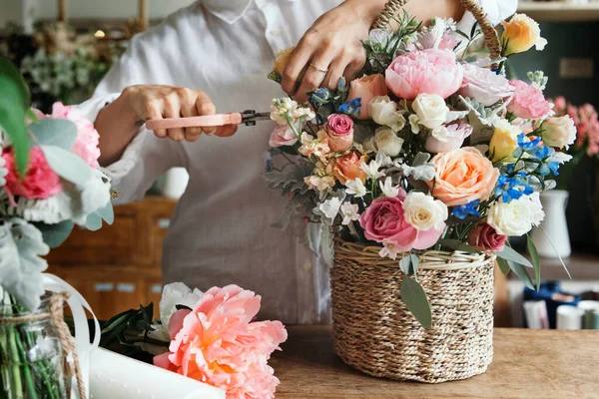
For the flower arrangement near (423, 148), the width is 0.3 m.
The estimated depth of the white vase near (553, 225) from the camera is 2.3 m.
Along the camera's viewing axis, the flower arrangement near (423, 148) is 1.0 m out.
